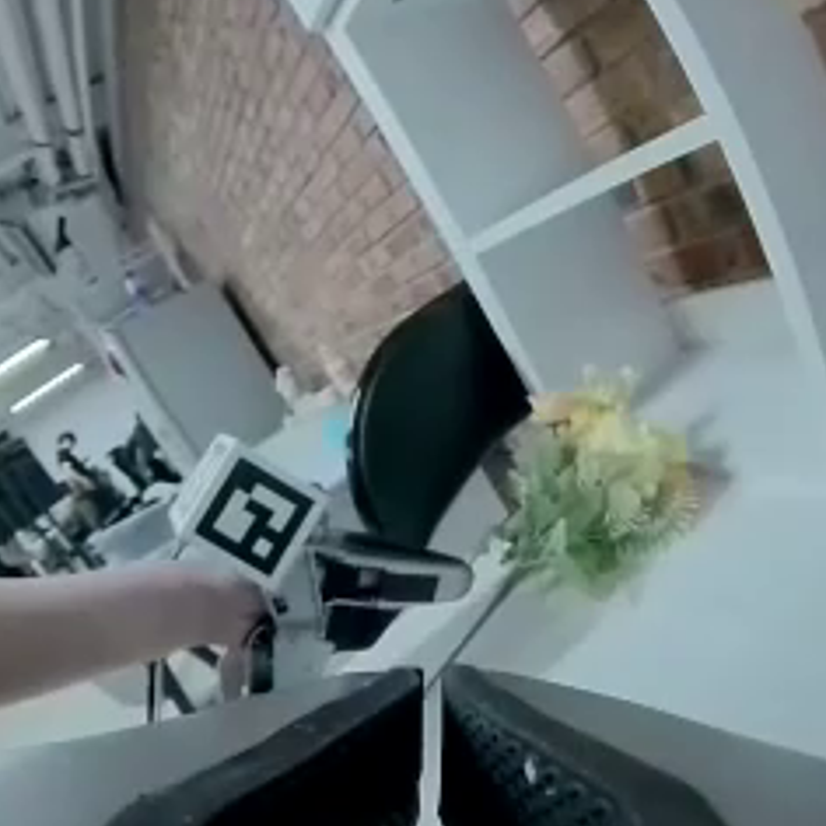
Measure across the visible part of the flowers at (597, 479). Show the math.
Physical size ≈ 15.2 cm
Endpoints: (514, 563), (655, 422)
Size in the image = sqrt((655 - 514)^2 + (563 - 422)^2) = 199 px
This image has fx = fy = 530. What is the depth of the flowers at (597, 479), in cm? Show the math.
Distance from the camera = focal length * physical size / size in the image = 530 * 15.2 / 199 = 40.5 cm
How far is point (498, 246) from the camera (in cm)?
48.0
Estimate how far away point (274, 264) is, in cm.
172.5
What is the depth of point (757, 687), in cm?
22.8
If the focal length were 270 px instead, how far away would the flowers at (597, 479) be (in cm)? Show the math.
Distance from the camera = focal length * physical size / size in the image = 270 * 15.2 / 199 = 20.6 cm
